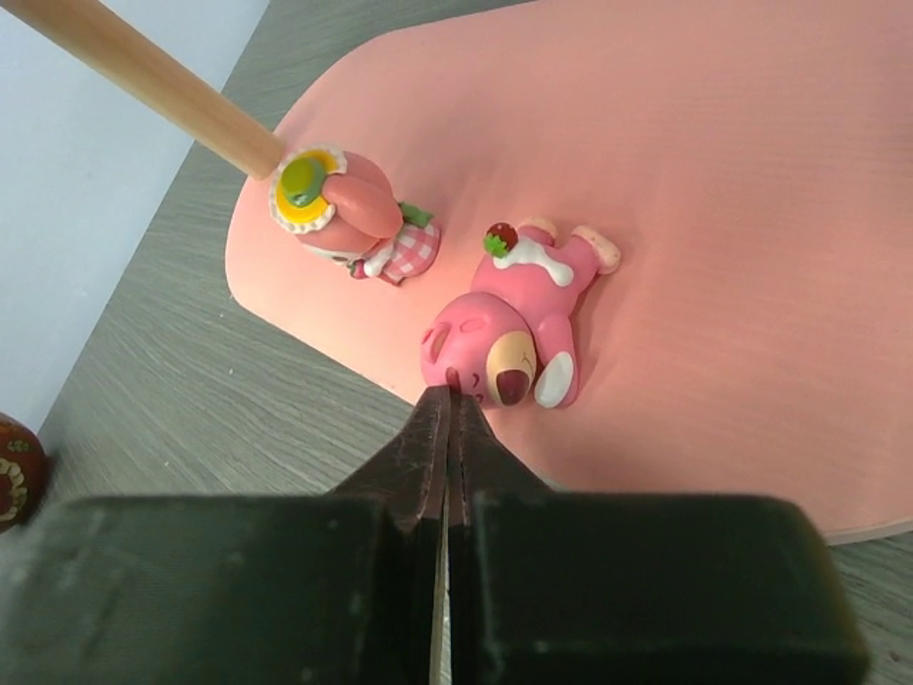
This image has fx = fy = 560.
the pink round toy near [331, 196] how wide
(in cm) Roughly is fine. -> 4
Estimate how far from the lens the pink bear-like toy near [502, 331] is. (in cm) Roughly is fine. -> 14
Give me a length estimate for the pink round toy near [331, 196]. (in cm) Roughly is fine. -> 6
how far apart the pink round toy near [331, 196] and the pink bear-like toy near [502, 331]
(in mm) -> 79
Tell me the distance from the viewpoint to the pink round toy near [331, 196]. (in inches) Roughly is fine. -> 7
